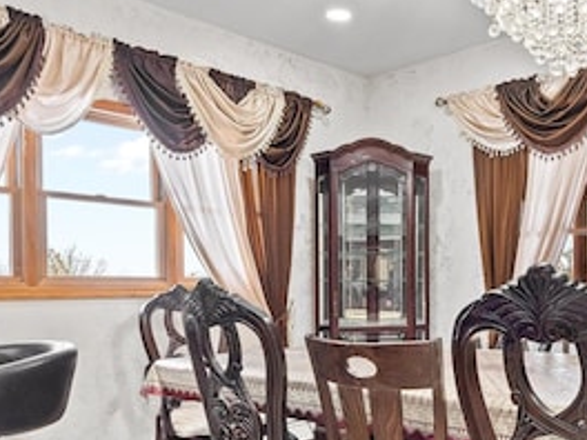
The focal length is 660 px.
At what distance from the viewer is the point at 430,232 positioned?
4430 millimetres

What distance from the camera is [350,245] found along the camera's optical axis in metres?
4.38

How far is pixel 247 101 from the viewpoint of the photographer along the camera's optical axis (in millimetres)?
4217

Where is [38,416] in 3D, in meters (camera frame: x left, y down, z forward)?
(0.50, 0.40, 1.44)

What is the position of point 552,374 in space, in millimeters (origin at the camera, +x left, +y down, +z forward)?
(-840, 500, 1995)

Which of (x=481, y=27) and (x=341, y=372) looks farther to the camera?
(x=481, y=27)

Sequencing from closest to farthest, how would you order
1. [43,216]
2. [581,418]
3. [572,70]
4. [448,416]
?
[581,418]
[448,416]
[572,70]
[43,216]

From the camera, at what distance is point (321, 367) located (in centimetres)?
164

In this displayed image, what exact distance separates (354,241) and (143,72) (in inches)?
61.5

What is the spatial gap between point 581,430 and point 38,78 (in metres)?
3.07

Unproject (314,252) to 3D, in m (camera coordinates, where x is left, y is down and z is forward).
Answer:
(-0.17, 0.23, 4.59)

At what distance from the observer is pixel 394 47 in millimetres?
4398

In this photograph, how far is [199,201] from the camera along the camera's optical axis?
3990 millimetres

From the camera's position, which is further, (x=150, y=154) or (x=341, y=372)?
(x=150, y=154)

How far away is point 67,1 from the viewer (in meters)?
3.73

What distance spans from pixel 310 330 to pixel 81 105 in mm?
1986

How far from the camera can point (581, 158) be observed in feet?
11.7

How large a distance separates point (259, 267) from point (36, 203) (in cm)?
123

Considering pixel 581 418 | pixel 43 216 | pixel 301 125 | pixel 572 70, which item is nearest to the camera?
pixel 581 418

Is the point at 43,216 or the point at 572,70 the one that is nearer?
the point at 572,70

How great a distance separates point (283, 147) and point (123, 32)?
1074mm

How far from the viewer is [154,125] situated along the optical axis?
383cm

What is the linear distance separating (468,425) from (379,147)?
3.08 metres
